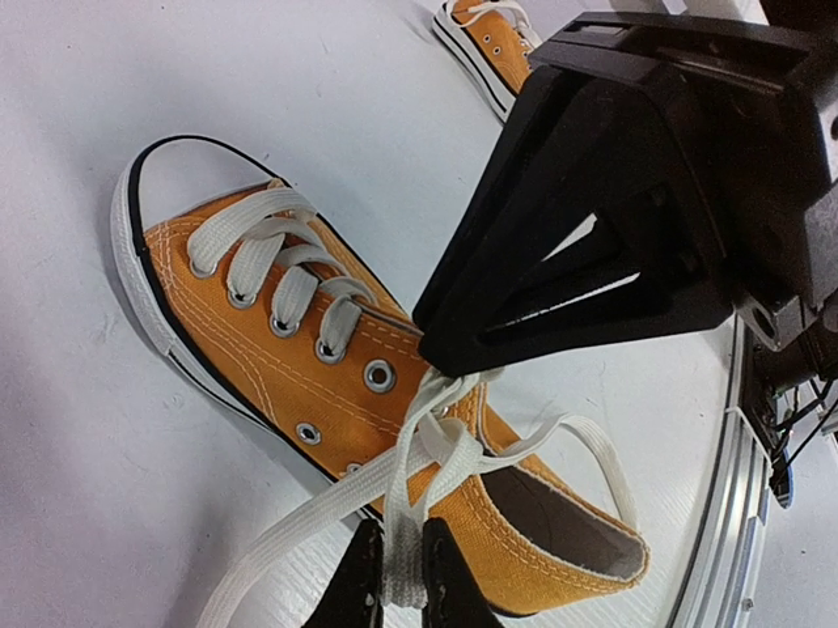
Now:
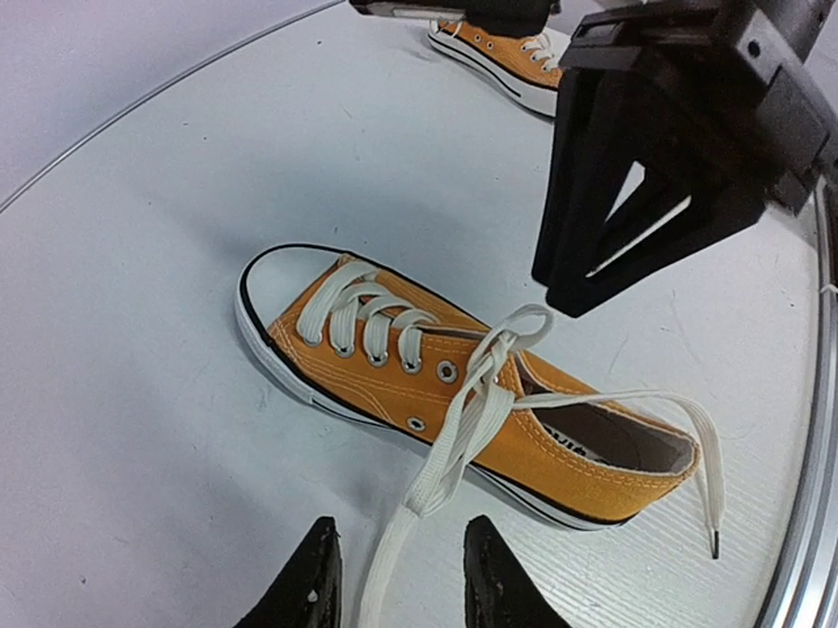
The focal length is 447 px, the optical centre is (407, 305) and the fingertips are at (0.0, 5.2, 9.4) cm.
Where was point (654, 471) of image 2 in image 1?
[600, 572]
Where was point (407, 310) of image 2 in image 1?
[342, 276]
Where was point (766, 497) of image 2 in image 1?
[649, 602]
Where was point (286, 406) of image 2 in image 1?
[131, 349]
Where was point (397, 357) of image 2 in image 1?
[313, 333]
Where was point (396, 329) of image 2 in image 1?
[324, 294]
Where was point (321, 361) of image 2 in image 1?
[203, 302]
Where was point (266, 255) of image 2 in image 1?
[176, 142]
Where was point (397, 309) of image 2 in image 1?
[329, 270]
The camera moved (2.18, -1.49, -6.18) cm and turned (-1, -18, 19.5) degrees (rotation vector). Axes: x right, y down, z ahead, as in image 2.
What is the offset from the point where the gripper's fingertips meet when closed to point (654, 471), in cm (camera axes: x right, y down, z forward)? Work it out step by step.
In image 1: (600, 572)
Lens distortion: large, but it mostly cancels out here
Corrected for the turn = (600, 572) rotated by (1, 18, -19.5) degrees = (902, 503)
Parallax in x = 902 - 654 = 248 px
Pixels from centre = 902 - 407 = 495 px
Depth = (focal length * move right - pixels from centre * move ahead) / parallax = (447 * 2.18 - 495 * (-6.18)) / 248 = (974.46 - (-3059.1)) / 248 = 4033.56 / 248 = 16.3 cm
Right of the camera ≈ 10.6 cm
Down from the camera ≈ 7.1 cm
From the fingertips = (right, down, depth) - fingertips = (10.6, 7.1, 16.3) - (0.0, 5.2, 9.4) = (10.6, 1.9, 6.9) cm
Between the fingers? no
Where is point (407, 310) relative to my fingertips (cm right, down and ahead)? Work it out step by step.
In image 1: (342, 276)
Lens distortion: small
Corrected for the turn = (342, 276) rotated by (1, 18, -19.5) degrees = (474, 268)
Parallax in x = 474 - 407 = 67 px
Pixels from centre = 474 - 407 = 67 px
Depth = (focal length * move right - pixels from centre * move ahead) / parallax = (447 * 2.18 - 67 * (-6.18)) / 67 = (974.46 - (-414.06)) / 67 = 1388.52 / 67 = 20.7 cm
Right of the camera = (x - centre x) * depth / focal length = (407 - 407) * 20.7 / 447 = 0.0 cm
Down from the camera = (y - centre y) * depth / focal length = (310 - 305) * 20.7 / 447 = 0.2 cm
From the fingertips = (right, down, depth) - fingertips = (0.0, 0.2, 20.7) - (0.0, 5.2, 9.4) = (0.0, -5.0, 11.3) cm
Between the fingers? no
